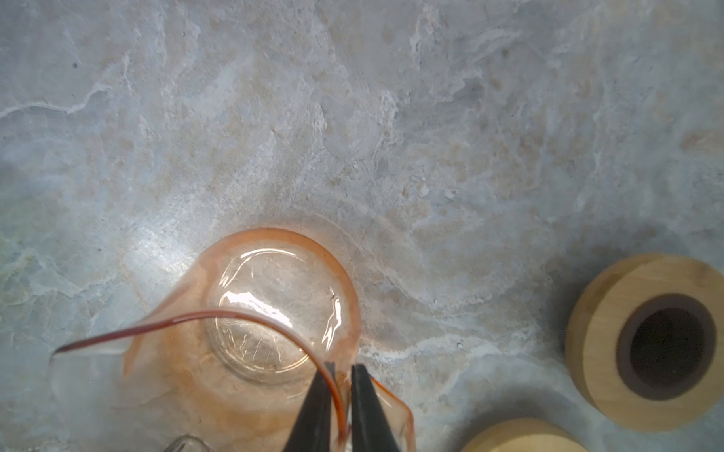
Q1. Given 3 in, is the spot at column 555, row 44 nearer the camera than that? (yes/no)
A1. No.

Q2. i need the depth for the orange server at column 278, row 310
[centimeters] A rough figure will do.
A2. Roughly 16 cm.

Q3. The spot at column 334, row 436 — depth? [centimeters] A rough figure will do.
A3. Roughly 11 cm.

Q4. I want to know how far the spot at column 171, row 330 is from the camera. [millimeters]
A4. Roughly 154 mm.

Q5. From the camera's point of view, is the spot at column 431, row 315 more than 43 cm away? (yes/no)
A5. No.

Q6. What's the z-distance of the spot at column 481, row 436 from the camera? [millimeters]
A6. Roughly 168 mm.

